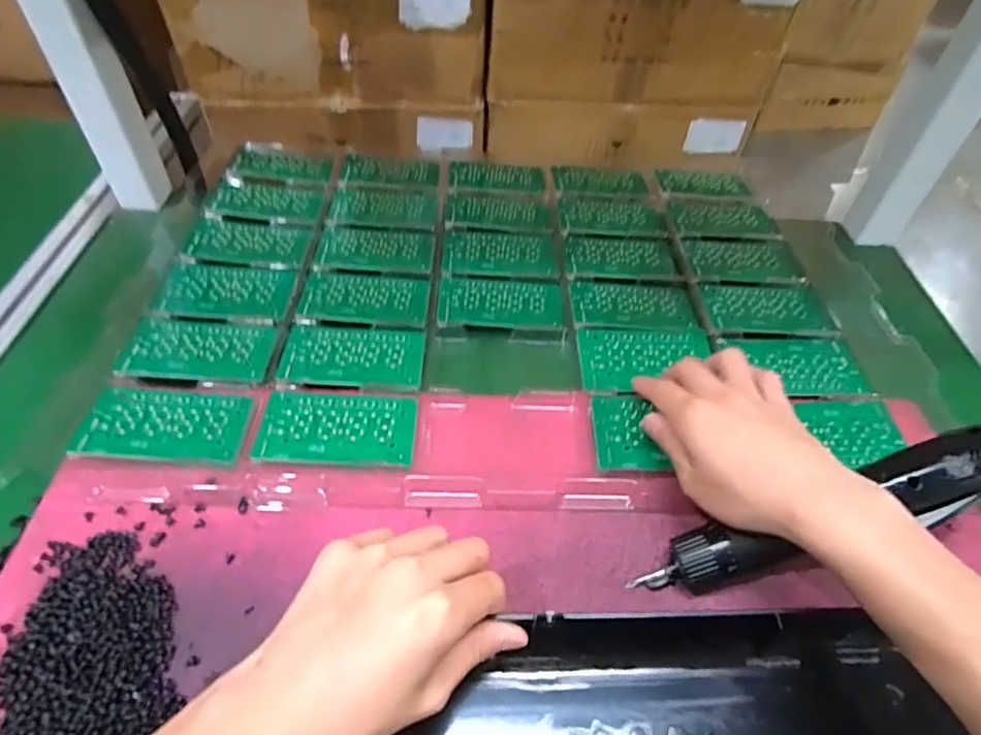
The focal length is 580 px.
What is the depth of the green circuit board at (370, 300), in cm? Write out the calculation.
Edges: (301, 294), (427, 304)
Actual size ≈ 11.0 cm
Apparent size = √((427 − 301)² + (304 − 294)²) = 126 px
Depth = focal length × actual size ÷ apparent size = 580 × 11.0 ÷ 126 = 50.6 cm
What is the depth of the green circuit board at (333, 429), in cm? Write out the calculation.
Edges: (259, 425), (415, 433)
Actual size ≈ 11.1 cm
Apparent size = √((415 − 259)² + (433 − 425)²) = 156 px
Depth = focal length × actual size ÷ apparent size = 580 × 11.1 ÷ 156 = 41.3 cm
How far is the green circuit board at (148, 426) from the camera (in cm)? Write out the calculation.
Edges: (84, 419), (245, 433)
Actual size ≈ 11.3 cm
Apparent size = √((245 − 84)² + (433 − 419)²) = 162 px
Depth = focal length × actual size ÷ apparent size = 580 × 11.3 ÷ 162 = 40.5 cm
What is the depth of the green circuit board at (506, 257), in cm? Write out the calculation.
Edges: (443, 252), (556, 256)
Actual size ≈ 10.8 cm
Apparent size = √((556 − 443)² + (256 − 252)²) = 113 px
Depth = focal length × actual size ÷ apparent size = 580 × 10.8 ÷ 113 = 55.4 cm
